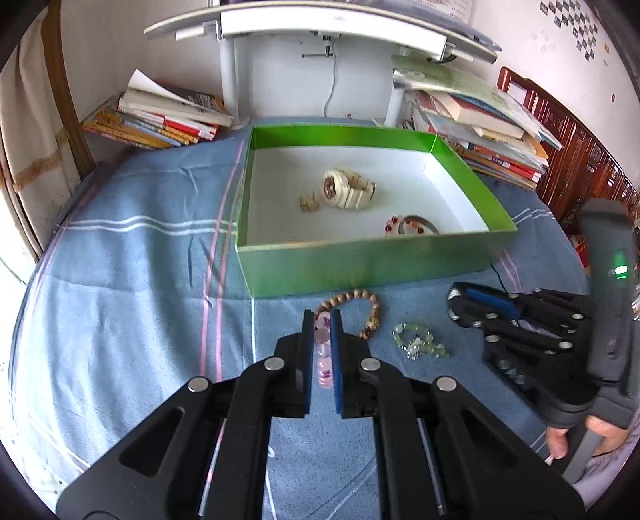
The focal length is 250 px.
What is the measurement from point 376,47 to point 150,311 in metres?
0.60

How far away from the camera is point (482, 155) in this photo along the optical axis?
370 mm

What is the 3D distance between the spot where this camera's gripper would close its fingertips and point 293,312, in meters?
0.09

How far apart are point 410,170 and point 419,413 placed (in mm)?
369

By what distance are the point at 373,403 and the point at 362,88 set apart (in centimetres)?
59.2

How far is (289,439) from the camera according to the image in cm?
14.5

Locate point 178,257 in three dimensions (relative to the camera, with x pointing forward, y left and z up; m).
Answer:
(0.235, 0.153, -0.004)

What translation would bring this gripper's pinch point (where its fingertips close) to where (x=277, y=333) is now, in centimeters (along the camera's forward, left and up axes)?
(6.8, 3.5, -3.3)

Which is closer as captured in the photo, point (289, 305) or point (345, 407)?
point (345, 407)

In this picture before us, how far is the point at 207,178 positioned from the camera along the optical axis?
0.32 m

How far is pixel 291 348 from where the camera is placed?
85mm

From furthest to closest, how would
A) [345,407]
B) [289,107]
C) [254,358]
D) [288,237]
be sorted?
[289,107], [288,237], [254,358], [345,407]

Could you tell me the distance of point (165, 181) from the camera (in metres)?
0.31

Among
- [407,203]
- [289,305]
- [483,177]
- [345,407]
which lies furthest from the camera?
[483,177]

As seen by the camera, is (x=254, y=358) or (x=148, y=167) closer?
(x=254, y=358)

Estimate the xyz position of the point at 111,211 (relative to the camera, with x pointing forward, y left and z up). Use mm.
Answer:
(272, 317, 64)

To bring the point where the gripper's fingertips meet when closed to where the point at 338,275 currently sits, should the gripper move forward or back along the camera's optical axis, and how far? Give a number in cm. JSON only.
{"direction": "forward", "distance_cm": 7.2}

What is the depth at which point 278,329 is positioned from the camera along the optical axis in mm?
201

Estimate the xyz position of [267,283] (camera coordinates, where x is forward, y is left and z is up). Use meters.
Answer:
(0.196, 0.042, -0.024)

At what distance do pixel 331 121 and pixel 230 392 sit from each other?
55.8cm

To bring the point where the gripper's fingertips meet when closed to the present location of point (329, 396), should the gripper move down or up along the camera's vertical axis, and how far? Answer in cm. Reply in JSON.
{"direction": "down", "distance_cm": 7.6}

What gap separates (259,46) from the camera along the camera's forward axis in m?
0.36

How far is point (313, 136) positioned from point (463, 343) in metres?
0.30

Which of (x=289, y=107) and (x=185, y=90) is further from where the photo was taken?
(x=289, y=107)

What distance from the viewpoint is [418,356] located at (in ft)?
0.63

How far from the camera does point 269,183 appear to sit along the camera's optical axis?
31.1 centimetres

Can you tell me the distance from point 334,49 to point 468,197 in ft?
1.33
